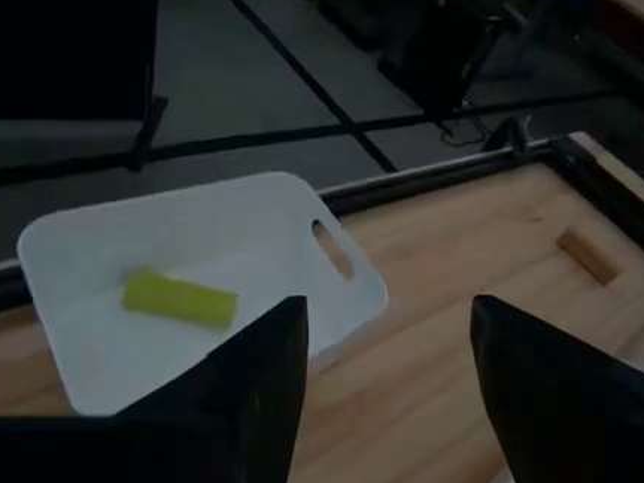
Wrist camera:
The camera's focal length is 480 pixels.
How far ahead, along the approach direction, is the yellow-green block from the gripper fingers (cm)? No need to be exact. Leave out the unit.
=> 22
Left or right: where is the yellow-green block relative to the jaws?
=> left
